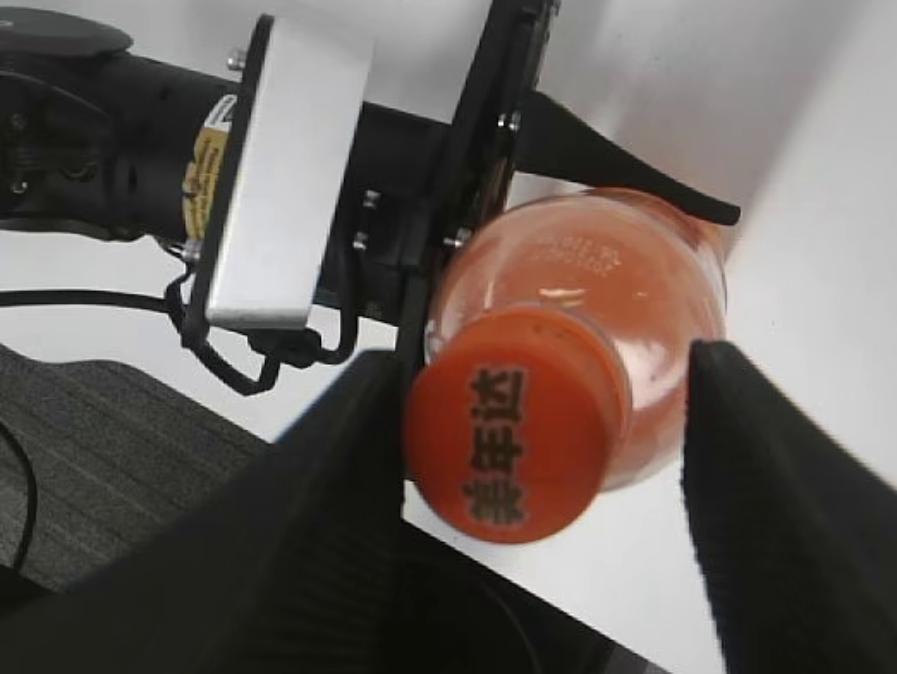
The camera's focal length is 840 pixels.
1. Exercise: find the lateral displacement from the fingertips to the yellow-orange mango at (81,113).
This photo doesn't show any yellow-orange mango.
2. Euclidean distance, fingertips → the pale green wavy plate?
The camera can't see the pale green wavy plate from here.
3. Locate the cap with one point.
(518,439)
